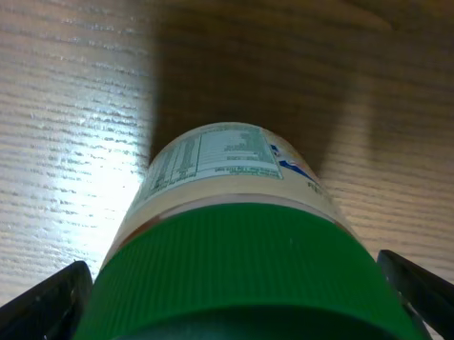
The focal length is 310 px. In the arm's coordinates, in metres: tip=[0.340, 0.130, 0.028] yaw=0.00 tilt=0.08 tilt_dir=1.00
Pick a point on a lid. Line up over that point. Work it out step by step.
Lid: pixel (230, 256)
Spot straight below the gripper: (222, 220)
Gap right in the picture ≈ -0.001 m
Gap up in the picture ≈ 0.035 m (measured in the arm's xy plane; from this camera angle, the point appears below the landing spot)
Picture right, in the arm's axes = (cos(yaw), sin(yaw)) = (cos(0.00), sin(0.00)) = (1.000, 0.000)
Picture up, in the arm's axes = (-sin(yaw), cos(yaw)) = (0.000, 1.000)
Move = gap right × picture right + gap up × picture up = -0.001 × (1.000, 0.000) + 0.035 × (0.000, 1.000) = (-0.001, 0.035) m
Target = tip + move = (0.340, 0.130) + (-0.001, 0.035) = (0.339, 0.165) m
Distance to move = √((-0.001)² + 0.035²) = 0.035 m
Lined up to begin with (within 0.02 m)? 0.035 ≥ 0.02, so no
